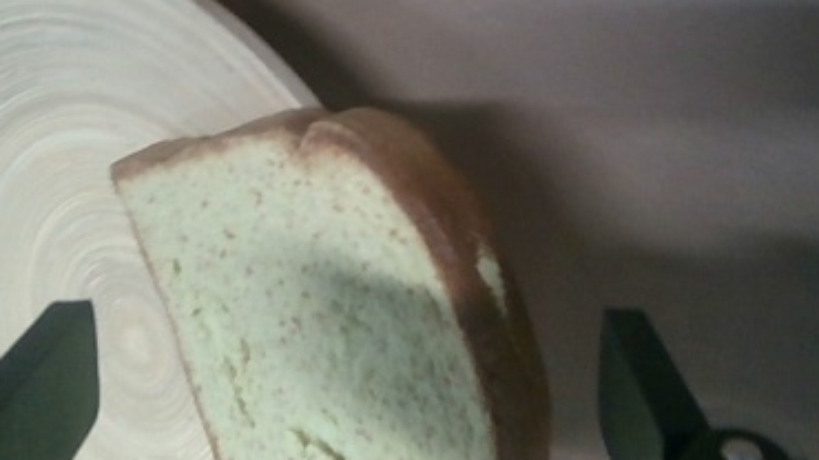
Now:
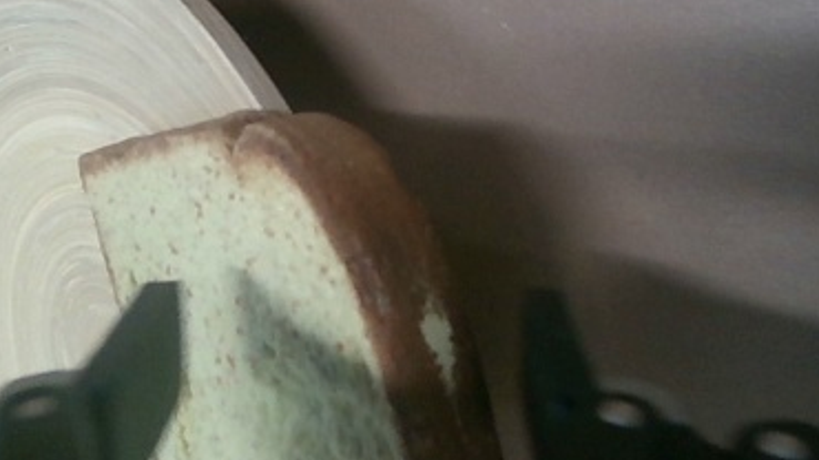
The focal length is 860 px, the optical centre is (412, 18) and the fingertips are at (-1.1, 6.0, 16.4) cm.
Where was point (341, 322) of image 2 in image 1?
[411, 272]
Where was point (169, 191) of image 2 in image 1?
[225, 185]
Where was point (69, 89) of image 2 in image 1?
[85, 104]
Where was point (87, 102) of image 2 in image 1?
[103, 115]
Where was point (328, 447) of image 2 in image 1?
[401, 375]
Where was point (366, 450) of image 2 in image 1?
[438, 369]
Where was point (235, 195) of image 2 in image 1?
[301, 181]
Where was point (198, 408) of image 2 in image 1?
[258, 368]
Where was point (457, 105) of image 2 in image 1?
[454, 89]
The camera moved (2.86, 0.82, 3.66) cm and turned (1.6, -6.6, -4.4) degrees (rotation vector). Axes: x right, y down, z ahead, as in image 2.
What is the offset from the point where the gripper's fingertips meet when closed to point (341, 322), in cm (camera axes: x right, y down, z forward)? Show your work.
In image 1: (411, 272)
Lens distortion: small
With the camera's turn undone = (411, 272) rotated by (-1.6, 6.6, 4.4) degrees = (490, 303)
Parallax in x = 490 - 341 = 149 px
Pixels from centre = 490 - 412 = 78 px
Depth = (focal length * move right - pixels from centre * move ahead) / parallax = (860 * 2.86 - 78 * 3.66) / 149 = (2459.6 - 285.48) / 149 = 2174.12 / 149 = 14.6 cm
Right of the camera = (x - centre x) * depth / focal length = (341 - 412) * 14.6 / 860 = -1.2 cm
Down from the camera = (y - centre y) * depth / focal length = (322 - 18) * 14.6 / 860 = 5.2 cm
Offset = (right, down, depth) - fingertips = (-1.2, 5.2, 14.6) - (-1.1, 6.0, 16.4) = (-0.1, -0.8, -1.8) cm
Would closing now pinch that exact spot? yes
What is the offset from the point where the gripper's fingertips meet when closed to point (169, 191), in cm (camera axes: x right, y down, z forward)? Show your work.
In image 1: (225, 185)
Lens distortion: small
With the camera's turn undone = (225, 185) rotated by (-1.6, 6.6, 4.4) degrees = (313, 196)
Parallax in x = 313 - 169 = 144 px
Pixels from centre = 313 - 412 = -99 px
Depth = (focal length * move right - pixels from centre * move ahead) / parallax = (860 * 2.86 - (-99) * 3.66) / 144 = (2459.6 - (-362.34)) / 144 = 2821.94 / 144 = 19.6 cm
Right of the camera = (x - centre x) * depth / focal length = (169 - 412) * 19.6 / 860 = -5.5 cm
Down from the camera = (y - centre y) * depth / focal length = (191 - 18) * 19.6 / 860 = 3.9 cm
Offset = (right, down, depth) - fingertips = (-5.5, 3.9, 19.6) - (-1.1, 6.0, 16.4) = (-4.4, -2.1, 3.2) cm
Would closing now pinch that exact spot? no
